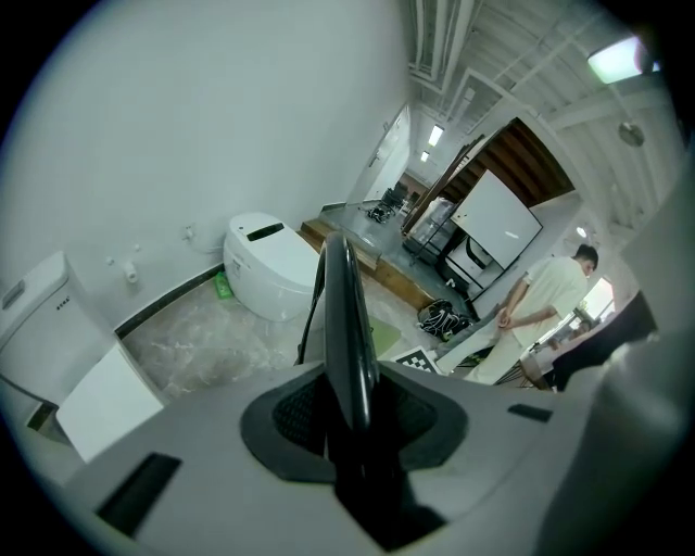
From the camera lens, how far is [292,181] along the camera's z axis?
4.133 feet

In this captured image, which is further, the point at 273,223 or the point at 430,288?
the point at 430,288

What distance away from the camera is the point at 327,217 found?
2206mm

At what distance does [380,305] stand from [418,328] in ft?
1.862

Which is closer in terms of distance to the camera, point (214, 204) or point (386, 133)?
point (214, 204)

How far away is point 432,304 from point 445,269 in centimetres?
116.8

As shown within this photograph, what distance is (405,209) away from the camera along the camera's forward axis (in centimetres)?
553.9

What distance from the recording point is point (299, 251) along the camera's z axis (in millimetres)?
983

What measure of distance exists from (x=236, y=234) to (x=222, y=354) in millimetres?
691

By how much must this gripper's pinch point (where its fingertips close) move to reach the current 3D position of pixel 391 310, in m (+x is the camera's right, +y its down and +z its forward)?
(0.469, 0.305, 1.780)

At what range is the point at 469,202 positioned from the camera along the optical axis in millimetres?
1884

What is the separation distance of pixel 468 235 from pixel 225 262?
2.848 metres

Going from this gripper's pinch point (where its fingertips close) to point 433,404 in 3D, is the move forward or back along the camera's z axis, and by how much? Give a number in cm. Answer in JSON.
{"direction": "back", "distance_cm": 5.3}

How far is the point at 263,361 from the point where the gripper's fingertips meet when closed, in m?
1.024

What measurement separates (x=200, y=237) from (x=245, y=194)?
40.0 cm

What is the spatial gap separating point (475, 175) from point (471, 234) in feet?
4.044

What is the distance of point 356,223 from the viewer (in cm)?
262.7

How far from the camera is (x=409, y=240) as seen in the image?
9.396 feet

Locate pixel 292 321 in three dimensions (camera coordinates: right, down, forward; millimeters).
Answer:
(-433, 314, 1161)

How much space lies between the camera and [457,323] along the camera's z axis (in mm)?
1753

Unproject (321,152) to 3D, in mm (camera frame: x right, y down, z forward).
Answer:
(-273, -1196, 1305)

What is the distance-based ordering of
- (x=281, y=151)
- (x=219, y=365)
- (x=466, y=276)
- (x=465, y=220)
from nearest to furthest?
(x=219, y=365) < (x=281, y=151) < (x=465, y=220) < (x=466, y=276)

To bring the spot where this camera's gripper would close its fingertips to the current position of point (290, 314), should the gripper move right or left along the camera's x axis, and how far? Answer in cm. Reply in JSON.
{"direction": "left", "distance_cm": 41.8}

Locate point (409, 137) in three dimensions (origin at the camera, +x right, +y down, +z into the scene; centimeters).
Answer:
(159.1, -386.0, 347.8)

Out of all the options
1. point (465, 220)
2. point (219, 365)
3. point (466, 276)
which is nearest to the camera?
point (219, 365)

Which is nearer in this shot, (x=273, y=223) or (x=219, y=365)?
(x=219, y=365)

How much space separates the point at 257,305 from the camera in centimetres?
97.1
